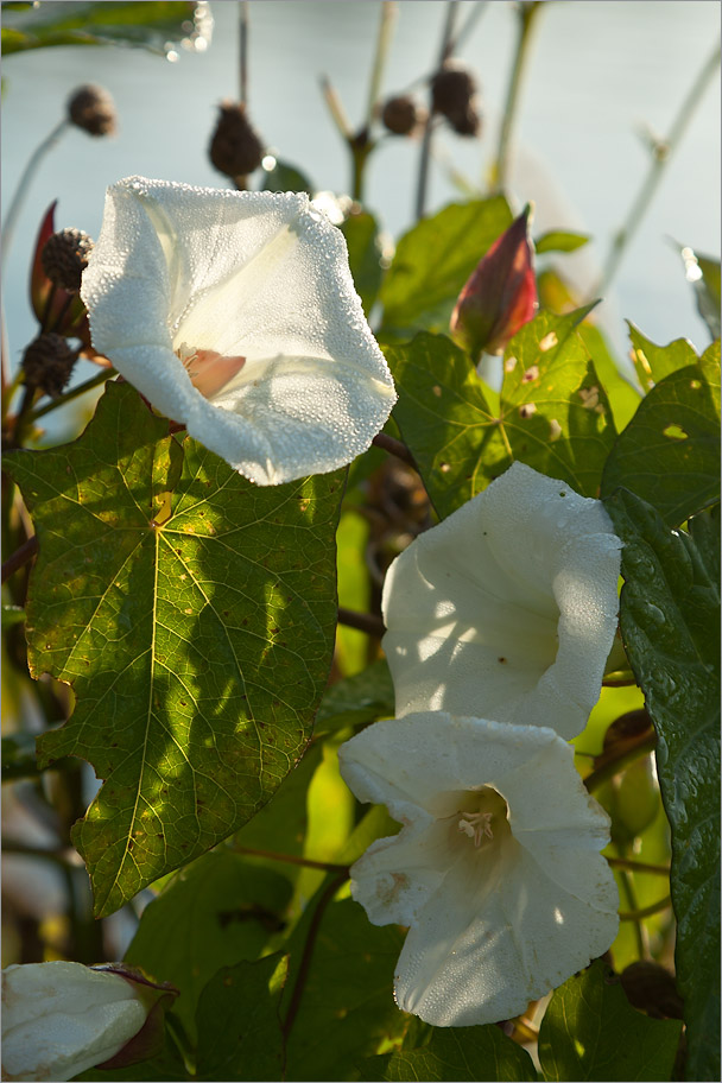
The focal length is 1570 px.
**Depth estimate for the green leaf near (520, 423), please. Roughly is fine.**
0.27 m.

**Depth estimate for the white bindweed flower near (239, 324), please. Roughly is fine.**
0.24 m.

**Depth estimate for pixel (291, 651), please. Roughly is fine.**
0.23 m.

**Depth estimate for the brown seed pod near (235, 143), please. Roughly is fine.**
0.31 m.

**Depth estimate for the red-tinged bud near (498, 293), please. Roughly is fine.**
0.28 m.

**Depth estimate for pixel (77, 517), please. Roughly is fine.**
0.23 m.

